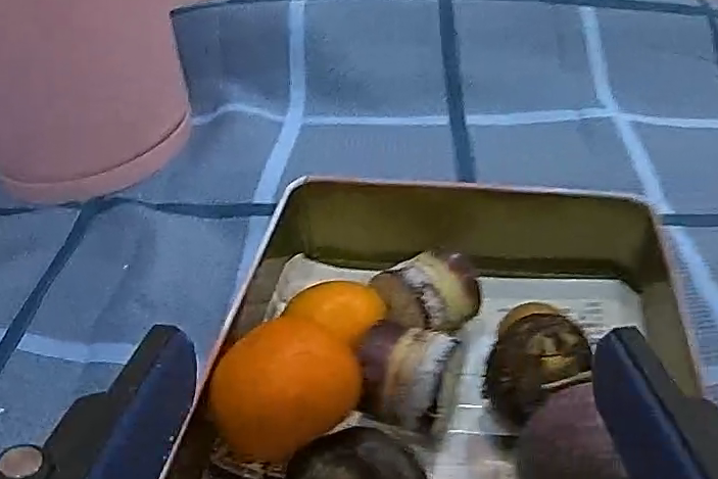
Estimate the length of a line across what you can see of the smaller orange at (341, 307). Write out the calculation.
Actual size ≈ 2.8 cm
Edges: (305, 288), (374, 324)
Size in pixels = sqrt((374 - 305)^2 + (324 - 288)^2) = 78 px
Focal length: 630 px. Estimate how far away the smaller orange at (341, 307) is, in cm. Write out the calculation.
Distance = focal length * actual size / size in pixels = 630 * 2.8 / 78 = 22.6 cm
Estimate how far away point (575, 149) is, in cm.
36.3
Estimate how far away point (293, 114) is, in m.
0.408
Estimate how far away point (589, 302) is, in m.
0.252
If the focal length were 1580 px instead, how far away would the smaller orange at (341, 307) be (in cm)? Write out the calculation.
Distance = focal length * actual size / size in pixels = 1580 * 2.8 / 78 = 56.7 cm
